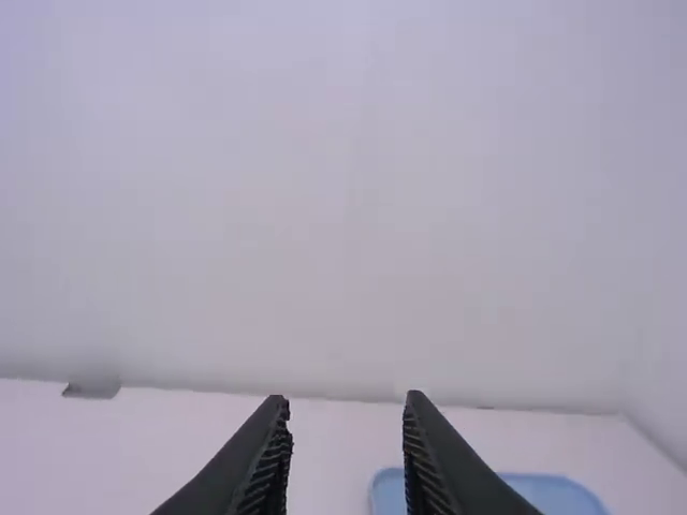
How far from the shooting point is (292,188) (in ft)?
1.78

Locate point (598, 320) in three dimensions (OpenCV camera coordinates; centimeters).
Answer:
(38.8, 8.8, 64.0)

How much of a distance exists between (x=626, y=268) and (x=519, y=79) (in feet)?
1.06

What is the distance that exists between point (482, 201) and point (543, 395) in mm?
341

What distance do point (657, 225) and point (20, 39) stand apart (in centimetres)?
84.9

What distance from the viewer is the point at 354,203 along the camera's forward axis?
0.56 meters

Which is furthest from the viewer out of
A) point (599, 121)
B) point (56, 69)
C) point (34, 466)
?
point (599, 121)

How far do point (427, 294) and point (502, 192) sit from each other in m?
0.17

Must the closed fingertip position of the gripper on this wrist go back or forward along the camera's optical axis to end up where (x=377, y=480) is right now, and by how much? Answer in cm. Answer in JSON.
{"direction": "forward", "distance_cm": 38.1}

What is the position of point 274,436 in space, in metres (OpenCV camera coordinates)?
(-0.015, 0.037, 0.089)

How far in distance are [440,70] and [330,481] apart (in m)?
0.50

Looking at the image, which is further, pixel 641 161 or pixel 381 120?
pixel 641 161

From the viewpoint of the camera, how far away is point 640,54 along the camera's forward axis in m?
0.53

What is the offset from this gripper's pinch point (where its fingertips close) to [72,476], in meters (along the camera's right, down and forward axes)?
(-0.281, 0.186, 0.334)

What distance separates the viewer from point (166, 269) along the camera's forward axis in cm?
56.0

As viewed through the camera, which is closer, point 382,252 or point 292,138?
point 292,138

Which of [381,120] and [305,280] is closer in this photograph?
[381,120]

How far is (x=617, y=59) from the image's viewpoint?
0.53m

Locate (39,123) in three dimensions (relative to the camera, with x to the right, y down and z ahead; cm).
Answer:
(-36.3, -16.5, 49.5)

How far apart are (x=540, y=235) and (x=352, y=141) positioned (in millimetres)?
296

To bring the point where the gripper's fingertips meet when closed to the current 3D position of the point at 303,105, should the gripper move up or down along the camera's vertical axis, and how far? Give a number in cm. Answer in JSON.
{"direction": "up", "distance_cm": 22.7}

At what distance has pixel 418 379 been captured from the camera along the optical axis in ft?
2.11

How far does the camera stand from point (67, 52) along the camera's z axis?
475mm

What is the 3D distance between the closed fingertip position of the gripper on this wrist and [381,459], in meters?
0.47

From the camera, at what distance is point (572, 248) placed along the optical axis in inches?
23.66

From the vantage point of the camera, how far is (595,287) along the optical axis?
62.2cm

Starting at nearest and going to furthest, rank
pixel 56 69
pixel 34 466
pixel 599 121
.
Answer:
1. pixel 34 466
2. pixel 56 69
3. pixel 599 121
